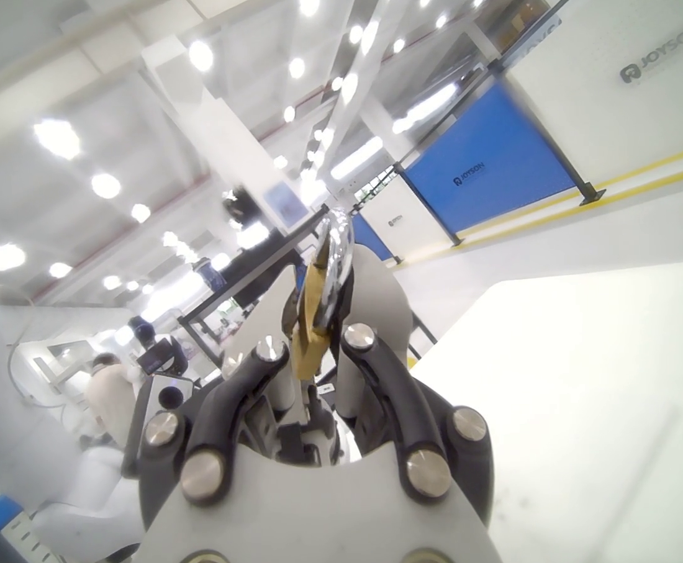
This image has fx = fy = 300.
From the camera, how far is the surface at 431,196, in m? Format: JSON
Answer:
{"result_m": 3.146}
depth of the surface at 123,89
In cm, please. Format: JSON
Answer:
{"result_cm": 313.4}
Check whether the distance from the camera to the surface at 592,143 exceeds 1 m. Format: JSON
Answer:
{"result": true}
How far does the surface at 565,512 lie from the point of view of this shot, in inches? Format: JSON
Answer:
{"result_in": 10.7}
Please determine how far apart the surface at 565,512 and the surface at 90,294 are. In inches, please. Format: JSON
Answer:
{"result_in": 309.8}
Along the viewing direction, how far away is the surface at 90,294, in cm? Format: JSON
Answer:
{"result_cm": 588.5}
